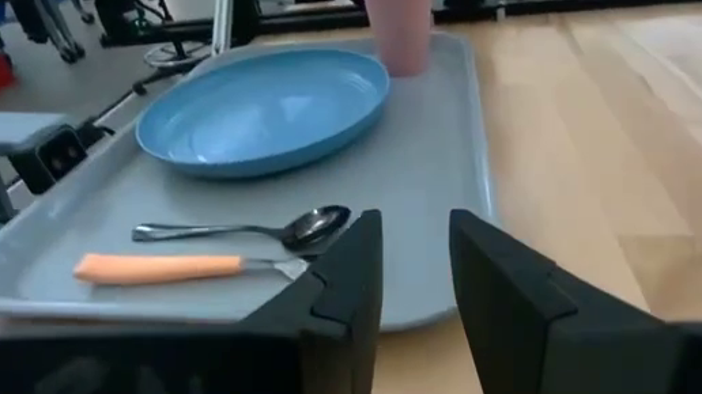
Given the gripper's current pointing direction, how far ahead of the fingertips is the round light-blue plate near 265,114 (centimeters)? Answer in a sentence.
Along where the gripper points, the separation between its tips and the round light-blue plate near 265,114 is 36.5 cm.
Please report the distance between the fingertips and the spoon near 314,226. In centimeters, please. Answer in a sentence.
Measured from the fingertips, the spoon near 314,226 is 19.2 cm away.
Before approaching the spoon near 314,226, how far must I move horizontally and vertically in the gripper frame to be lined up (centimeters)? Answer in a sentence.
In the tool frame, pointing the fingers straight at the spoon near 314,226 calls for a shift of 5.5 cm left and 8.8 cm down.
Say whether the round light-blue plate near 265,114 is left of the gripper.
Yes.
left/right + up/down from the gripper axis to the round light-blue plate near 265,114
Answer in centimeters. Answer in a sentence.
Aligning the claw with the round light-blue plate near 265,114 in the end effector's frame takes 13.7 cm left and 6.6 cm down.
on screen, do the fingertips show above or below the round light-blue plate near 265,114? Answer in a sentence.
In the picture, the fingertips are below the round light-blue plate near 265,114.
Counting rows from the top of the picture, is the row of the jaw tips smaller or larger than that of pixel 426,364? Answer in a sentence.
The row number is smaller for the jaw tips.
